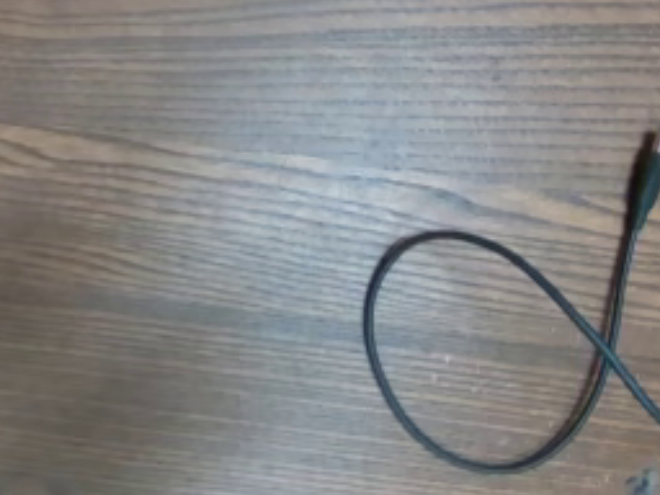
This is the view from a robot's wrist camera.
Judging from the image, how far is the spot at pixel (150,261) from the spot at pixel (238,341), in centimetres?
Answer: 5.5
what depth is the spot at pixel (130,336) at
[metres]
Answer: 0.378
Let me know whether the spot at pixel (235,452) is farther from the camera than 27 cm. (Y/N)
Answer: Y
